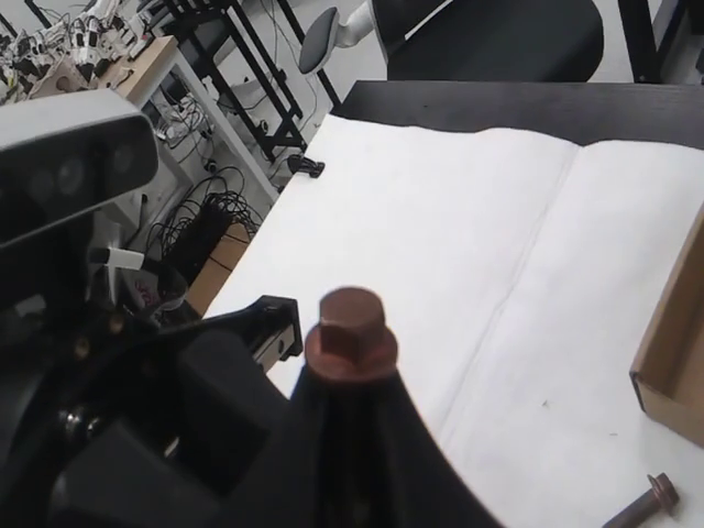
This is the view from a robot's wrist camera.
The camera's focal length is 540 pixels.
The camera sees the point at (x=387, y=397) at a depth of 11 cm.
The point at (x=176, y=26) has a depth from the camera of 223 cm.
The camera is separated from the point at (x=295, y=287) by 61 cm.
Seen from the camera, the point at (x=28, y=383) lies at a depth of 15 cm.
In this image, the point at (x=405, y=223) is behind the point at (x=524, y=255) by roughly 10 cm.
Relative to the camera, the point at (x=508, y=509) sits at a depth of 37 cm.
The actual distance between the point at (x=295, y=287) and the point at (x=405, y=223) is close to 14 cm.
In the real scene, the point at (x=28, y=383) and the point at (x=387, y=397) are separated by 10 cm, point to point.
